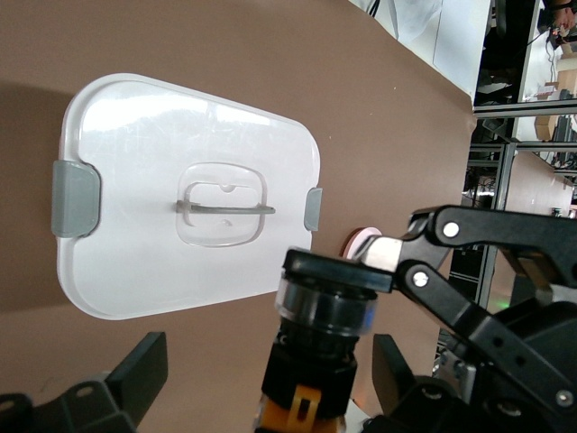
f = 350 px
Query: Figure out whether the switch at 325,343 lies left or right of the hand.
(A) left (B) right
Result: B
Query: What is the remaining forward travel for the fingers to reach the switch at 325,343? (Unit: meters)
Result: 0.024 m
